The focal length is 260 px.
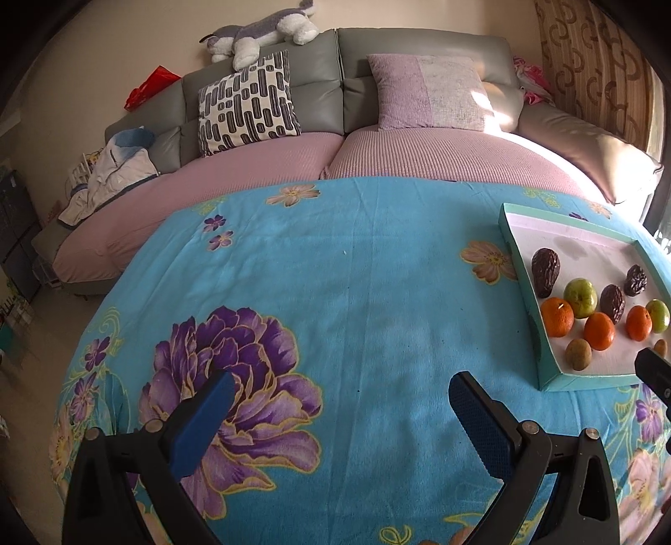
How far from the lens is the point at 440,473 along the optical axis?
12.3 cm

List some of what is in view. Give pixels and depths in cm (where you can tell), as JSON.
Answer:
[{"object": "shallow teal-rimmed tray", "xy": [513, 243], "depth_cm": 21.8}, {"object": "blue flowered cloth", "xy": [335, 285], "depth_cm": 24.7}, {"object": "plush toy", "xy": [260, 35]}]

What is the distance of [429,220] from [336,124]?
2.559 ft

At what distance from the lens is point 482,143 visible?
0.48 m

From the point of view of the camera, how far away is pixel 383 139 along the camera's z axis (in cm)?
56.3

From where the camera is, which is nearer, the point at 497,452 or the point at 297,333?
the point at 497,452

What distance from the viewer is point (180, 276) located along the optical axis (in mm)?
288

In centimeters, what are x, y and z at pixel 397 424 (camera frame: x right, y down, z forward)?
(3.8, 8.5, 15.2)

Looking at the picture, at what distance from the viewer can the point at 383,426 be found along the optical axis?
0.15m

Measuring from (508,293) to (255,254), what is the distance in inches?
11.17

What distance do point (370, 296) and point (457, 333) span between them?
8.4 centimetres

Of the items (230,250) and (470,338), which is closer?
(470,338)

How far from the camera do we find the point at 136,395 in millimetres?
177

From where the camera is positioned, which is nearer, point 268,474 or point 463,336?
point 268,474

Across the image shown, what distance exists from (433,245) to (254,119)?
2.572ft

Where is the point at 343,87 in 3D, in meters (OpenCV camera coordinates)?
(0.012, -0.821, 0.772)

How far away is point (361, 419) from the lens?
0.517 feet

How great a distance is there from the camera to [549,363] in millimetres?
136
